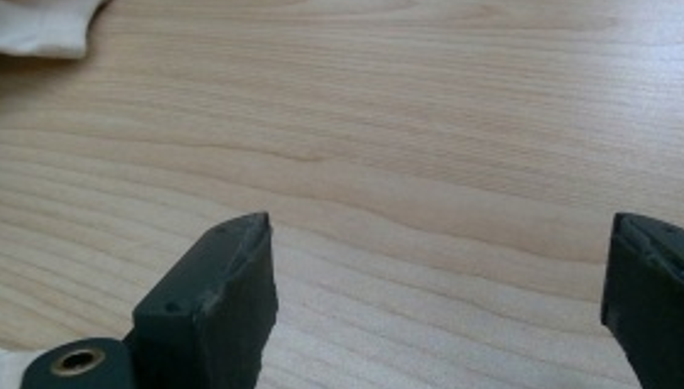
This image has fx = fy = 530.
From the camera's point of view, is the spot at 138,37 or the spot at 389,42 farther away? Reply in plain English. The spot at 138,37 is farther.
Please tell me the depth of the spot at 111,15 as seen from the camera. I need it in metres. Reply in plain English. About 0.275 m from the camera.
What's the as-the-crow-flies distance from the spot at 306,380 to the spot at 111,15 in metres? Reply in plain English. It comes to 0.218 m.
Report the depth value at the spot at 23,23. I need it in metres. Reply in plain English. That's 0.259 m.
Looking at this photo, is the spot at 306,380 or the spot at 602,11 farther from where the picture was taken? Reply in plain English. The spot at 602,11 is deeper.
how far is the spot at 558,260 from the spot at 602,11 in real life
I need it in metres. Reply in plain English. It comes to 0.119 m.
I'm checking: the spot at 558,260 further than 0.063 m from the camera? yes
